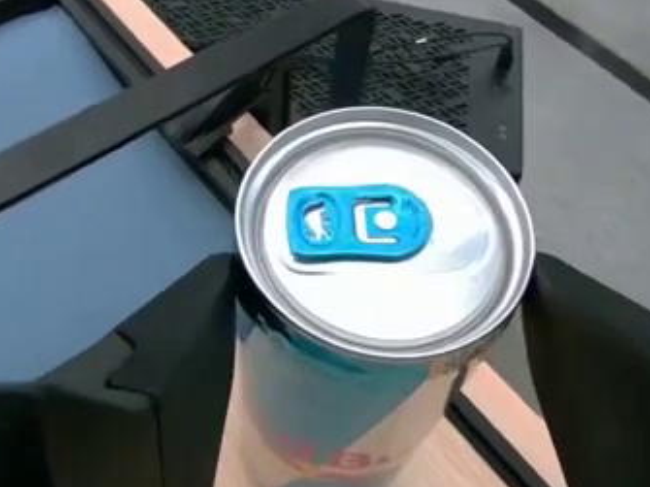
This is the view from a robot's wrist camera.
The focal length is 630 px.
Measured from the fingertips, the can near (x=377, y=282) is 1 centimetre away.
